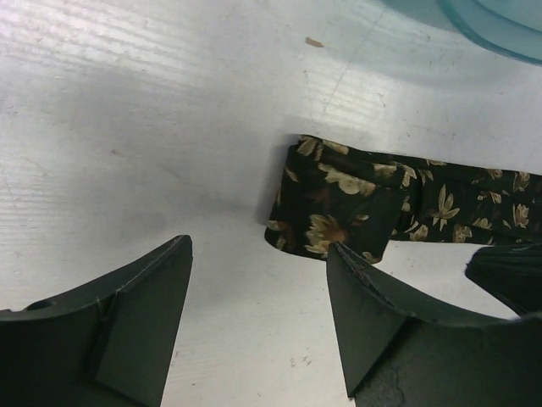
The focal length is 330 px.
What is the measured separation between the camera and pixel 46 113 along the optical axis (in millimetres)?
146

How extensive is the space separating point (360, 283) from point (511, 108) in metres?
0.28

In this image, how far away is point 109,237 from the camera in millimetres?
175

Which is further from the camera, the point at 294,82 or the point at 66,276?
the point at 294,82

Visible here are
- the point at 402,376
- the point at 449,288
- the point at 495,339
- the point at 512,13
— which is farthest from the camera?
the point at 449,288

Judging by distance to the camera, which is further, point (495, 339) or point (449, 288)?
point (449, 288)

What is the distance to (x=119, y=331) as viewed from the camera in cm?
8.1

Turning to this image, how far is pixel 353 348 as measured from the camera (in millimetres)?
100

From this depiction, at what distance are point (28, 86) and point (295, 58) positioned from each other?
0.13m

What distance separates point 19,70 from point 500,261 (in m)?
0.24

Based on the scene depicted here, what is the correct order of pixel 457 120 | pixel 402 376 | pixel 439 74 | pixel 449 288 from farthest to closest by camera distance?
pixel 449 288 > pixel 457 120 > pixel 439 74 > pixel 402 376

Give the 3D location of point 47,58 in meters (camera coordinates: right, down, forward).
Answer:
(-0.094, -0.063, 0.140)

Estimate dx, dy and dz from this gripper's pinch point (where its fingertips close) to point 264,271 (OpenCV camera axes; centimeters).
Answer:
(0.2, 2.6, 7.6)

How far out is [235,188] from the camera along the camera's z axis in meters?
0.20

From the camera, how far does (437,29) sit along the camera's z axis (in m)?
0.22

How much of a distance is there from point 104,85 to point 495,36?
0.17 metres

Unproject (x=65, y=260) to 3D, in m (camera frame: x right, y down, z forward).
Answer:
(-0.104, 0.027, 0.169)

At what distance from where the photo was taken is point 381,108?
0.22 meters

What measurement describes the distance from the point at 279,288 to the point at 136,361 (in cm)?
15.1

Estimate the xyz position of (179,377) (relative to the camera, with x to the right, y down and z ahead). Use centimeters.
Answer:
(-6.0, 11.5, 22.3)

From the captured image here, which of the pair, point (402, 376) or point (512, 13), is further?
point (512, 13)

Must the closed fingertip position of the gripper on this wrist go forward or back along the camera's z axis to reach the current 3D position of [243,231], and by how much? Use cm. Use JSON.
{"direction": "forward", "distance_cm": 5.9}

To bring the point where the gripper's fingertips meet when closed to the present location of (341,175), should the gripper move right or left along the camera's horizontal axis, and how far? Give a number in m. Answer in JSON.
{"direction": "right", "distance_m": 0.042}

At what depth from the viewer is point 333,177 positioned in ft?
0.56

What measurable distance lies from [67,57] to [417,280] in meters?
0.30

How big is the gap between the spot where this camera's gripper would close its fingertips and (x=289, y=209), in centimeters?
4.1

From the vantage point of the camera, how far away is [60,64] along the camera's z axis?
0.14m
